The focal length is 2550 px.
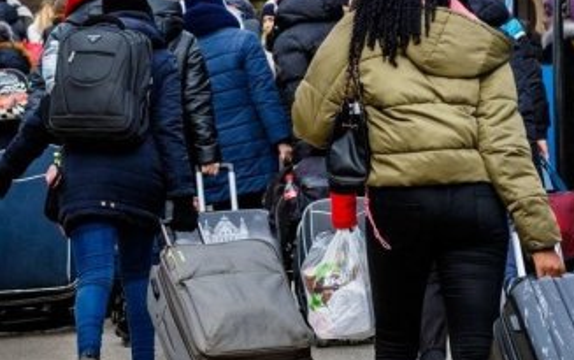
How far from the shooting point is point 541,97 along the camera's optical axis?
11.1 meters

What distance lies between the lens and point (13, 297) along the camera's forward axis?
42.6 ft

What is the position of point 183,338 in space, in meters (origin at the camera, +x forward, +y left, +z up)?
(9.70, 0.39, -0.60)

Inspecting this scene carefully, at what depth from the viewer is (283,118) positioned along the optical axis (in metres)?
12.8

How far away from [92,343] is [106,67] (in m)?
1.06

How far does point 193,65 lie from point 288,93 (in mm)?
3016

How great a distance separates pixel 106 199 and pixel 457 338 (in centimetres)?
296

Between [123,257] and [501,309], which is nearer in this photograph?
[501,309]

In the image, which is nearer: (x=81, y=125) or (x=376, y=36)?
(x=376, y=36)

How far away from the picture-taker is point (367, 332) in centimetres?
1224

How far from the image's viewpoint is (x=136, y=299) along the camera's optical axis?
33.3 feet

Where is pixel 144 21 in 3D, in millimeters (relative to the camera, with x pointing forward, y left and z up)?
(10194, 568, 631)

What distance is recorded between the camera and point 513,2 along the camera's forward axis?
1531cm

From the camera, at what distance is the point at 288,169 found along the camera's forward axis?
43.8ft

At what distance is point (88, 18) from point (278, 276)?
1.28m

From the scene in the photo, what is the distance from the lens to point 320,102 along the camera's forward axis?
23.5 ft

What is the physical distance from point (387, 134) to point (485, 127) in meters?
0.27

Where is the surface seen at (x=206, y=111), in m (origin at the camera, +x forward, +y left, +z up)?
(10.40, 0.33, 0.28)

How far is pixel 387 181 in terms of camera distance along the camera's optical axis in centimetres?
702

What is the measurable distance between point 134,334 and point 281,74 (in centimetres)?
346

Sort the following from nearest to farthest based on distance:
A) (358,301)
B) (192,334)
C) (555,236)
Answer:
(555,236), (192,334), (358,301)

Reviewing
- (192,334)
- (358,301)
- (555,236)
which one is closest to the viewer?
(555,236)

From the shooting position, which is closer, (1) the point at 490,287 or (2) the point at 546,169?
(1) the point at 490,287
